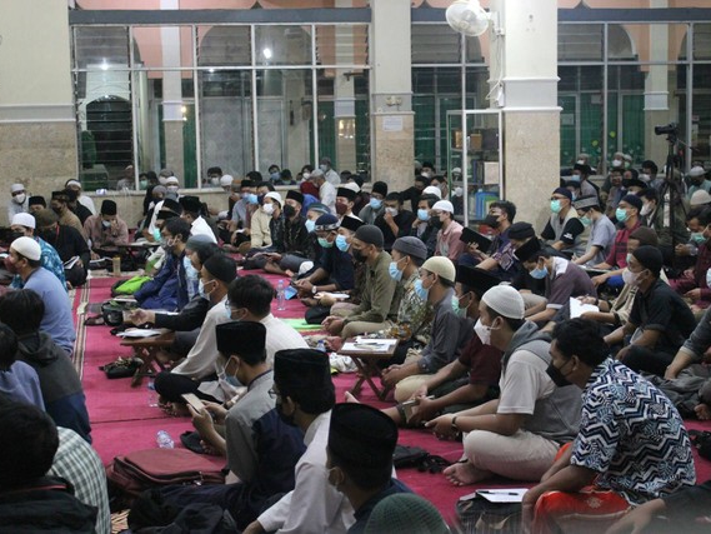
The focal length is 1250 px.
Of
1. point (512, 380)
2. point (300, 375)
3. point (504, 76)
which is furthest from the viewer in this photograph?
point (504, 76)

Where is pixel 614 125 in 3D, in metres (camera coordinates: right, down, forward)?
(4.73, -2.58, 22.79)

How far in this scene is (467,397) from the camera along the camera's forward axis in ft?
23.1

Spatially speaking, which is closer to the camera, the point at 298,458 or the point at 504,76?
the point at 298,458

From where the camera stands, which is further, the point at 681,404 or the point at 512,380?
the point at 681,404

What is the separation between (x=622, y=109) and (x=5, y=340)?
18682 millimetres

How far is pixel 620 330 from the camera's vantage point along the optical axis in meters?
8.54

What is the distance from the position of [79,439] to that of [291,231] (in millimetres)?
9925

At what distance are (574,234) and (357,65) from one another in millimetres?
8920

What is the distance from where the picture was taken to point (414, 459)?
6653 mm

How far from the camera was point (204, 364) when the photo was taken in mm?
7618

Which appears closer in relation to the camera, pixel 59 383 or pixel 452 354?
pixel 59 383

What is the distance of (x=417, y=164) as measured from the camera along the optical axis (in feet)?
72.8

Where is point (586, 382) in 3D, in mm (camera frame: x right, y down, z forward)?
(931, 463, 5016)

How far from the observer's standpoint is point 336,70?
2182 centimetres

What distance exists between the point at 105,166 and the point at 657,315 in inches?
578

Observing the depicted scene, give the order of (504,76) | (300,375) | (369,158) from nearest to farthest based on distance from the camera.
(300,375)
(504,76)
(369,158)

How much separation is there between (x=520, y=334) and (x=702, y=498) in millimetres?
1942

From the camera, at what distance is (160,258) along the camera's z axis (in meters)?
12.6

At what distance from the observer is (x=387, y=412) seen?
24.5 feet

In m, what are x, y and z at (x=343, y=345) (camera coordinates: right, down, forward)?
(-0.08, 0.54, 8.49)

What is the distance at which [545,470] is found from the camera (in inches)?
243

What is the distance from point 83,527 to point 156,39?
1860 cm
